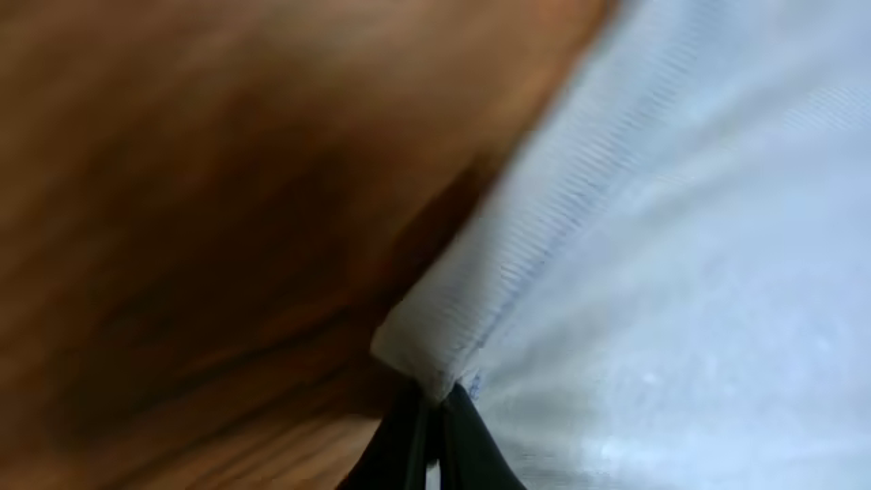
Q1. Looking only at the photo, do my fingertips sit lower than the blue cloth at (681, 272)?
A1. Yes.

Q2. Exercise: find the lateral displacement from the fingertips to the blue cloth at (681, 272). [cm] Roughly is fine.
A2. Something like 6 cm to the right.

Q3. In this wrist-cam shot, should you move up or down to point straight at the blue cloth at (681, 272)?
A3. Up.

